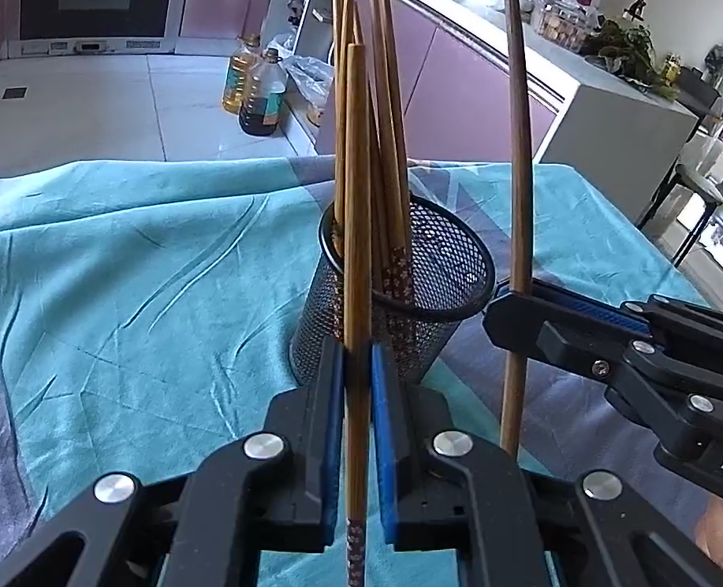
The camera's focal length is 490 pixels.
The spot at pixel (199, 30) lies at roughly 2.124 m from the camera.
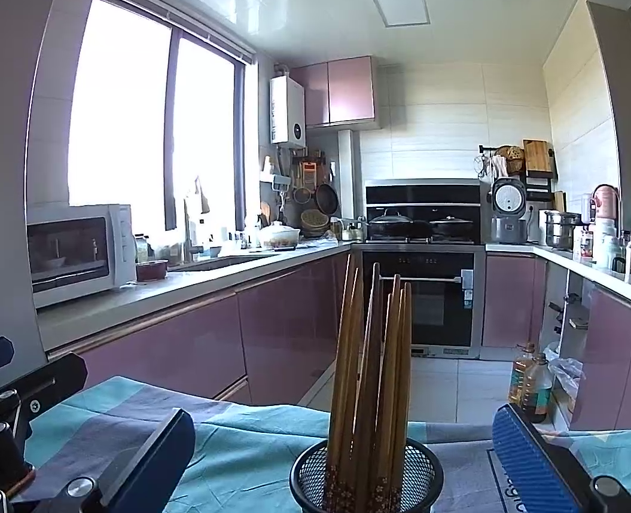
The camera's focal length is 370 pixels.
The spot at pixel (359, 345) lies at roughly 0.242 m from the camera.
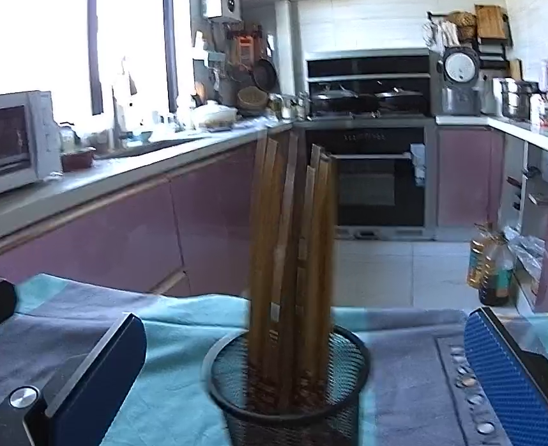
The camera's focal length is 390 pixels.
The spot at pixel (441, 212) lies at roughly 2.380 m from the camera.
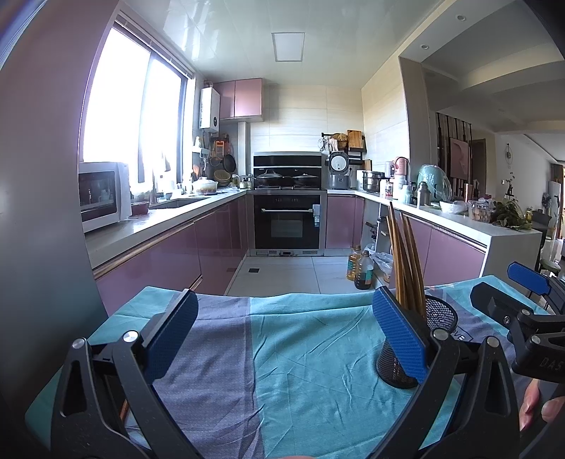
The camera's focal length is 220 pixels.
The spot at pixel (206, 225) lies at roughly 1.286 m from the camera.
